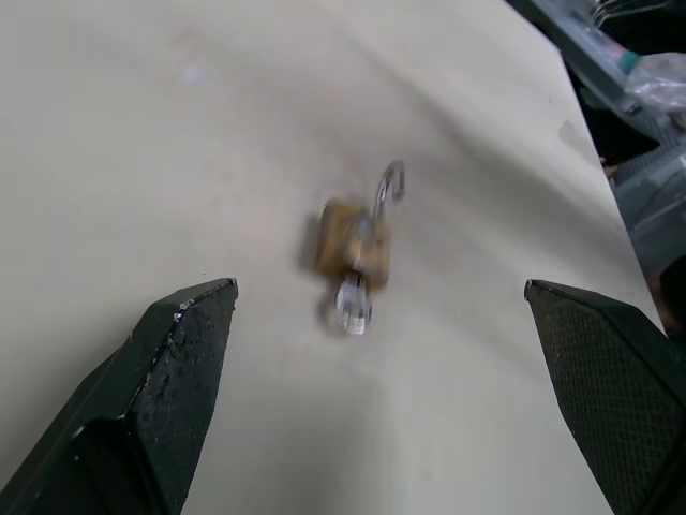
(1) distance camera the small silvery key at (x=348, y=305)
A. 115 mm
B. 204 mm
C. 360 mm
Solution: A.
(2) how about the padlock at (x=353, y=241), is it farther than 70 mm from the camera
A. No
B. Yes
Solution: B.
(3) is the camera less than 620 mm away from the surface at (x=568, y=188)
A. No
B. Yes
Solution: B.
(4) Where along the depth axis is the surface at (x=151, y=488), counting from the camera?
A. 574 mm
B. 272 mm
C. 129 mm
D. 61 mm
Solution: D.
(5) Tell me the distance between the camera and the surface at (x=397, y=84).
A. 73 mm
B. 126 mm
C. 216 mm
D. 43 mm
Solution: C.
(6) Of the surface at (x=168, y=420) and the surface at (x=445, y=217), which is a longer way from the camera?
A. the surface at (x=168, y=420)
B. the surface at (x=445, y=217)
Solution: B.
